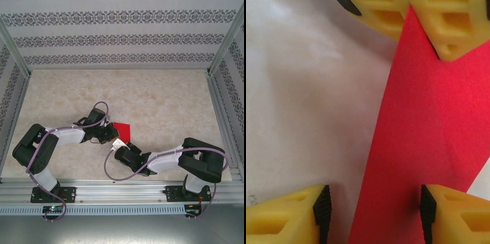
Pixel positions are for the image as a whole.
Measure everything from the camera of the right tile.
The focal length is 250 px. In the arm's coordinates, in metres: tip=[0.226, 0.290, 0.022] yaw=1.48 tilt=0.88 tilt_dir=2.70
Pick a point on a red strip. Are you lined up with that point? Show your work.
Red strip: at (445, 112)
Where the gripper would land, going straight down: (376, 197)
Error right in the picture: about 0.031 m
Error up in the picture: about 0.035 m
Picture right, in the arm's axes = (cos(yaw), sin(yaw)) = (cos(1.48), sin(1.48)) = (0.091, 0.996)
Picture up, in the arm's axes = (-sin(yaw), cos(yaw)) = (-0.996, 0.091)
Move = error right * picture right + error up * picture up = 0.031 * (0.091, 0.996) + 0.035 * (-0.996, 0.091) = (-0.032, 0.034) m
Target = tip + move = (0.226, 0.290) + (-0.032, 0.034) = (0.194, 0.324) m
Length of the move = sqrt((-0.032)^2 + 0.034^2) = 0.047 m
Lined up (within 0.02 m)? 0.047 >= 0.02, so no
